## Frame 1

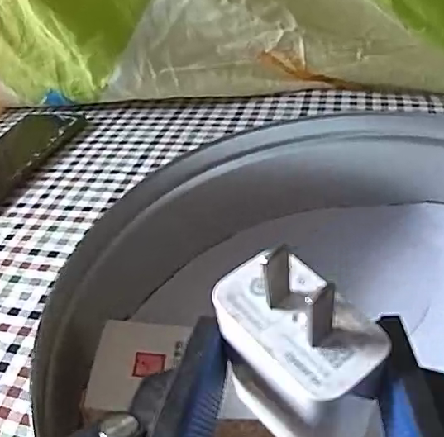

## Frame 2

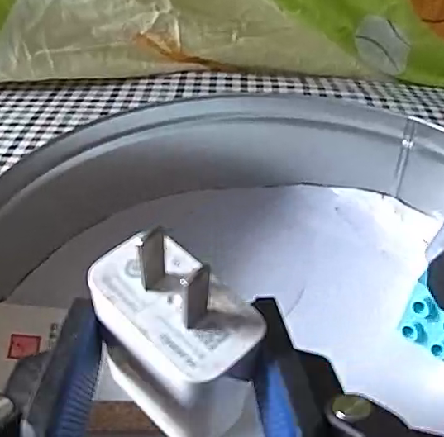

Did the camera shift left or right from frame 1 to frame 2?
right

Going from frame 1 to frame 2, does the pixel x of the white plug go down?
yes

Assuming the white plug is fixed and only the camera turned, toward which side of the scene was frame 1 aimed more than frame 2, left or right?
left

